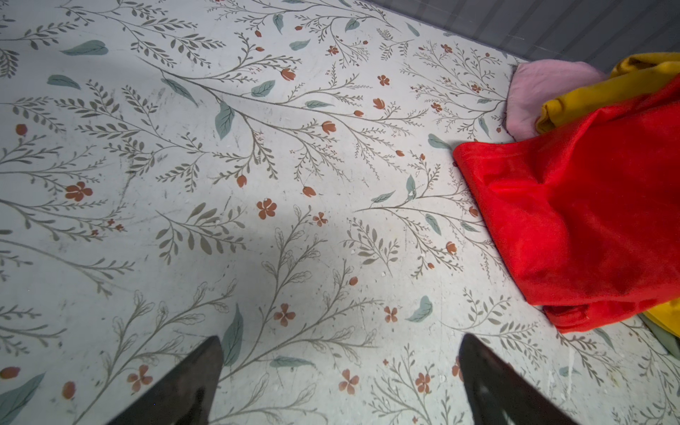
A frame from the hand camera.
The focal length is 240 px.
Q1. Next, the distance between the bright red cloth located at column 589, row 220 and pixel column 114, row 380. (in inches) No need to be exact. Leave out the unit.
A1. 15

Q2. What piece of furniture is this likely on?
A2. Bed

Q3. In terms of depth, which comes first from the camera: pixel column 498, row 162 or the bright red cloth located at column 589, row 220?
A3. bright red cloth located at column 589, row 220

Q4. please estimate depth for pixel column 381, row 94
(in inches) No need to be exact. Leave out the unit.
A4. 11

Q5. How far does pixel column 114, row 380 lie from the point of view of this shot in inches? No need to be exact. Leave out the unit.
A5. 5

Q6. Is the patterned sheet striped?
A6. No, it has a floral pattern.

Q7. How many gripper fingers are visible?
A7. Two dark fingers

